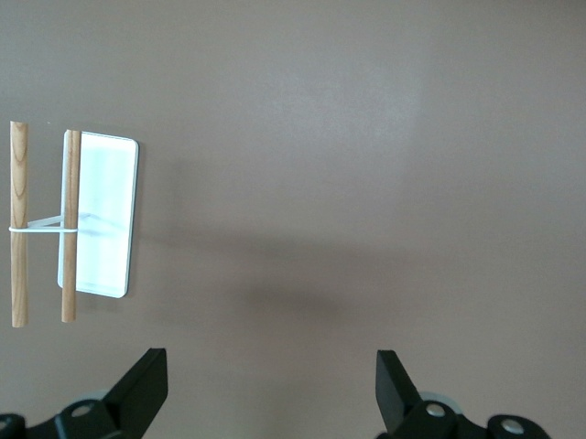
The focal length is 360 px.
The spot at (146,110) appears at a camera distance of 49.8 cm.
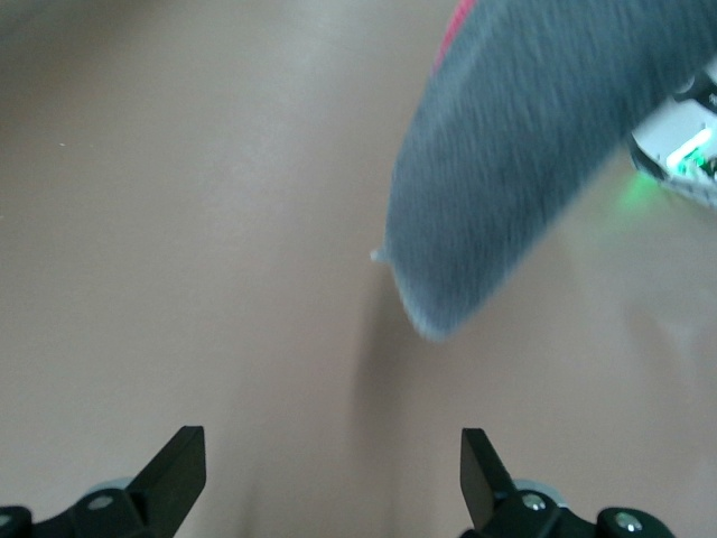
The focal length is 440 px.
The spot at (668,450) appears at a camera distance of 44.5 cm.
